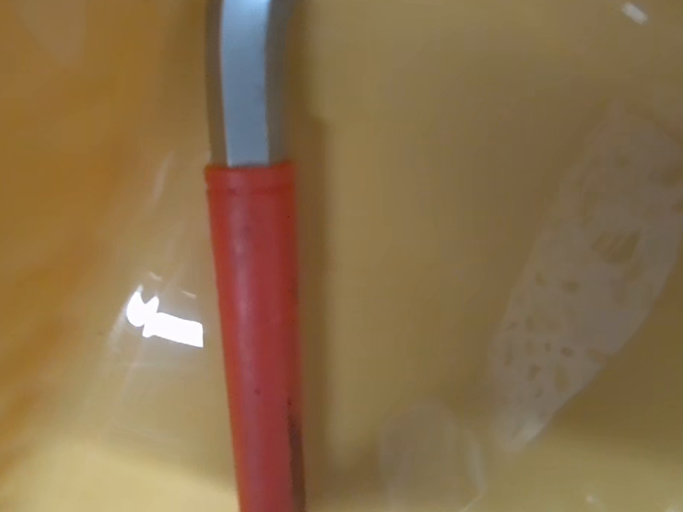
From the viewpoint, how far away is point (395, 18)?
8.1 centimetres

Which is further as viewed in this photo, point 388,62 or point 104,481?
point 104,481

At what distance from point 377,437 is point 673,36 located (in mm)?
81

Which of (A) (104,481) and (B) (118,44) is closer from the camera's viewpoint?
(B) (118,44)

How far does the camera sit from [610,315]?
0.099 metres

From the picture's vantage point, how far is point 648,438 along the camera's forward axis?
0.356ft

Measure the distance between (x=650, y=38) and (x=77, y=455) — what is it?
12.8 centimetres

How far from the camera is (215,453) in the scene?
10.5 cm

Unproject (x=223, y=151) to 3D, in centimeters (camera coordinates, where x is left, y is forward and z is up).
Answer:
(1.8, 7.6, 1.4)

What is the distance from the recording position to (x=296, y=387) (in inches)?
3.42

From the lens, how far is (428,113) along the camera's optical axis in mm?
87

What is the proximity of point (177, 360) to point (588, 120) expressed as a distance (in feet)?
0.274

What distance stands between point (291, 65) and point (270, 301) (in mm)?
34

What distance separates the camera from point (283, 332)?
82mm

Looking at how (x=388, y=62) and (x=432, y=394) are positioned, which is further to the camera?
(x=432, y=394)

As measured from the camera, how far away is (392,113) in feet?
0.282

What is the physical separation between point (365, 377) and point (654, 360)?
56 millimetres

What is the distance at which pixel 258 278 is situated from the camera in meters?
0.079

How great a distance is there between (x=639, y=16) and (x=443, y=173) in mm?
34

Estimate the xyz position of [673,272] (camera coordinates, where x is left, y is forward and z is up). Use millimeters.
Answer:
(-59, 97, -4)

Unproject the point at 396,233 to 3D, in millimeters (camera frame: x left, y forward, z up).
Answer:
(-9, 93, 3)
